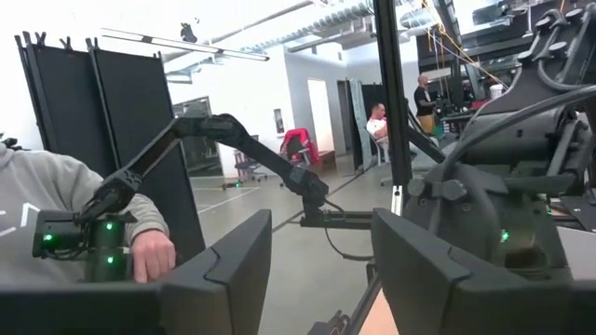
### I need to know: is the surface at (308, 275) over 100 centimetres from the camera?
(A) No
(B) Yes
B

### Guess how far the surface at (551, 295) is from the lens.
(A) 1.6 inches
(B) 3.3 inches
A

